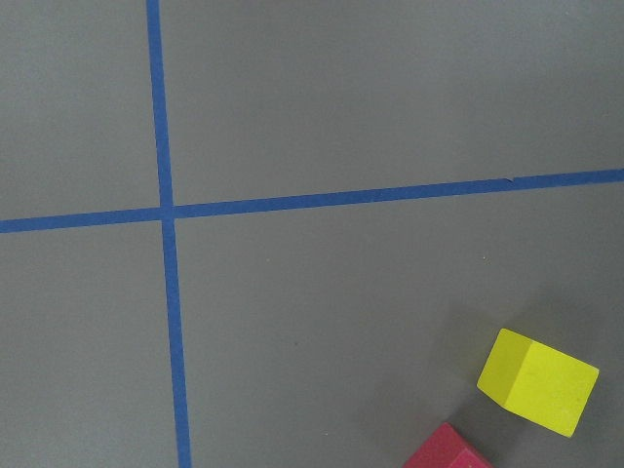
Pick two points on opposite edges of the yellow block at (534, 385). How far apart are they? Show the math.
True size: about 4.9 cm
Opposite edges: (521, 416), (551, 348)
Size in the image = sqrt((551 - 521)^2 + (416 - 348)^2) = 74 px
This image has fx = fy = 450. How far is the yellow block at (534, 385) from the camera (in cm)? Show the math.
Depth = focal length * true size / size in the image = 450 * 4.9 / 74 = 29.8 cm
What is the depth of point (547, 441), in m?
0.35
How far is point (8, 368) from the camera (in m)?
0.35
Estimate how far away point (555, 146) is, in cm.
35.5
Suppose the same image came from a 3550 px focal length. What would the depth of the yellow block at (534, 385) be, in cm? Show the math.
Depth = focal length * true size / size in the image = 3550 * 4.9 / 74 = 235.1 cm
